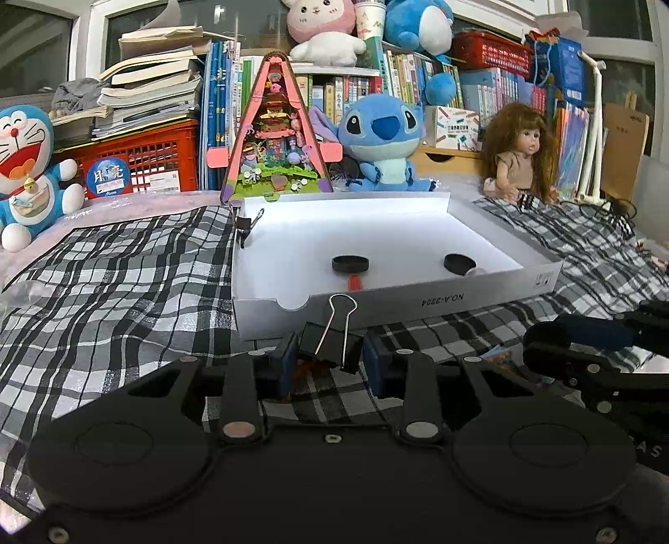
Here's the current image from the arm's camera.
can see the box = yes
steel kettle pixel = not visible
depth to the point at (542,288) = 250 mm
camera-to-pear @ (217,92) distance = pear not visible
